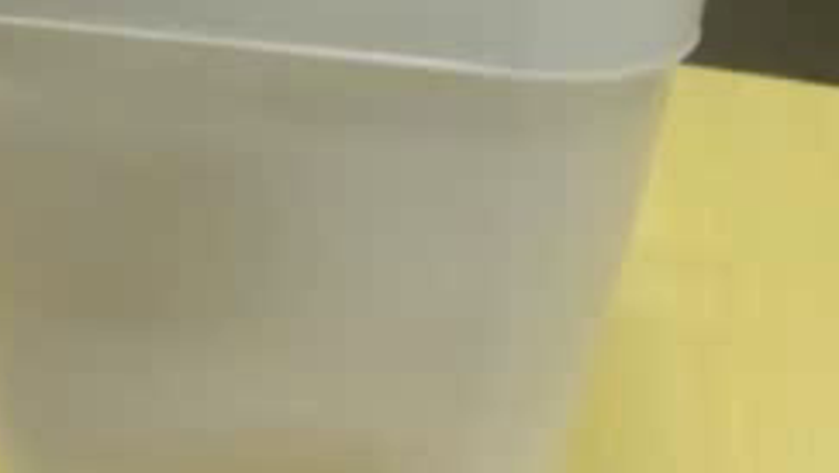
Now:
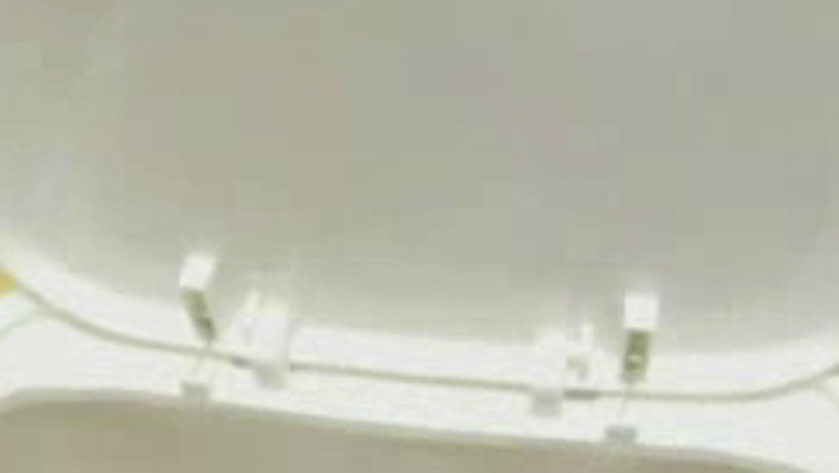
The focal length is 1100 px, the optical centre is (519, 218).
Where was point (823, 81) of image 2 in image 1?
out of view
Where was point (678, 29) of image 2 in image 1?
out of view
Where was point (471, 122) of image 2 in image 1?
out of view
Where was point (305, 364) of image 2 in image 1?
out of view
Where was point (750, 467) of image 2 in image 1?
out of view
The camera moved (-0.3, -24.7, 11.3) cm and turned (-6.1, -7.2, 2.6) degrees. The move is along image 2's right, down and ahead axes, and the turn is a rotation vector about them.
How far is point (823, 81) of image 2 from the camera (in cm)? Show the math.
Same point in image 1: out of view, so can't triangulate
Depth ≈ 16.5 cm
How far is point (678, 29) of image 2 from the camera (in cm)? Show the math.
Same point in image 1: out of view, so can't triangulate
Depth ≈ 16.1 cm
